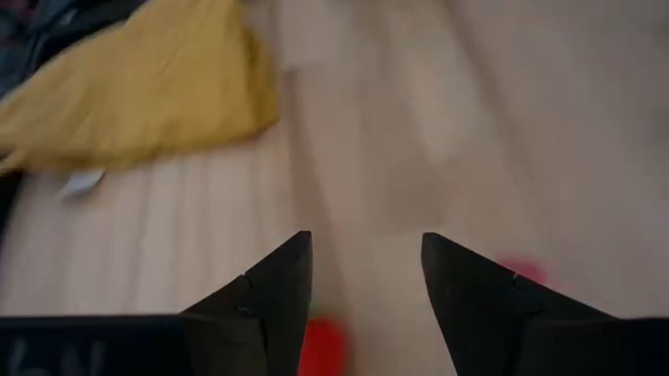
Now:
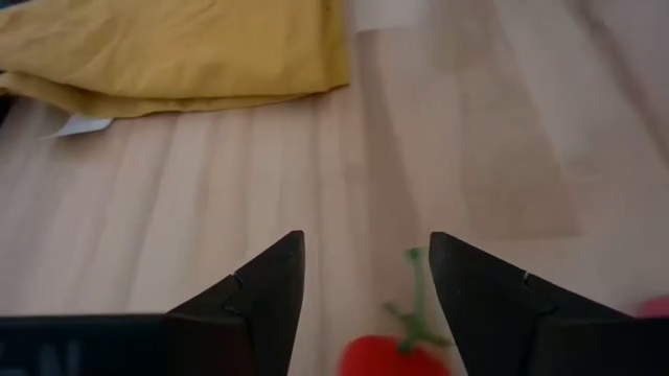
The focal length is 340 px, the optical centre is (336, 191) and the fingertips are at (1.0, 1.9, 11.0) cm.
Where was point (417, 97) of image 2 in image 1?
[331, 124]
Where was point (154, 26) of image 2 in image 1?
[122, 93]
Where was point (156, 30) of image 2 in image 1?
[124, 96]
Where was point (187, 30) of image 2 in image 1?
[148, 93]
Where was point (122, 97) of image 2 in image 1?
[107, 158]
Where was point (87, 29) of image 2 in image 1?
[70, 105]
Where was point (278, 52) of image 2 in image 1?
[217, 105]
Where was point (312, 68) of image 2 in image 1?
[244, 114]
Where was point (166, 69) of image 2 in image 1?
[136, 129]
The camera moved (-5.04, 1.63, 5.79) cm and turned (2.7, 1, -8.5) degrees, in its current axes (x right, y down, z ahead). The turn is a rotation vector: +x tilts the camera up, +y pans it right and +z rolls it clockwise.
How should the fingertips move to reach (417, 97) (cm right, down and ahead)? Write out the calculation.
Same point in image 1: (331, 124)
Lens distortion: small
Without the rotation = (331, 124) rotated by (-2.7, -1, 8.5) degrees = (334, 140)
Disparity in x = 334 − 417 = -83 px
Pixels from centre = 334 − 336 = -2 px
Depth = (focal length × move right − pixels from centre × move ahead) ÷ disparity = (340 × (-5.04) − (-2) × 5.79) ÷ (-83) = (-1713.6 − (-11.58)) ÷ (-83) = -1702.02 ÷ (-83) = 20.5 cm
Right of the camera = (x − centre x) × depth ÷ focal length = (417 − 336) × 20.5 ÷ 340 = 4.9 cm
Down from the camera = (y − centre y) × depth ÷ focal length = (97 − 191) × 20.5 ÷ 340 = -5.7 cm
From the fingertips = (right, down, depth) − fingertips = (4.9, -5.7, 20.5) − (1.0, 1.9, 11.0) = (3.9, -7.6, 9.5) cm
If I closed now, would that point be between the fingertips? no
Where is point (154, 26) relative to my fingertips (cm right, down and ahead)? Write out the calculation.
Same point in image 1: (122, 93)
Lens distortion: small
Without the rotation = (122, 93) rotated by (-2.7, -1, 8.5) degrees = (133, 78)
Disparity in y = 78 − 26 = 52 px
Pixels from centre = 78 − 191 = -113 px
Depth = (focal length × move down − pixels from centre × move ahead) ÷ disparity = (340 × 1.63 − (-113) × 5.79) ÷ 52 = (554.2 − (-654.27)) ÷ 52 = 1208.47 ÷ 52 = 23.2 cm
Right of the camera ≈ -12.6 cm
Down from the camera ≈ -11.5 cm
From the fingertips = (right, down, depth) − fingertips = (-12.6, -11.5, 23.2) − (1.0, 1.9, 11.0) = (-13.6, -13.4, 12.2) cm
If I closed now, would that point be between the fingertips? no
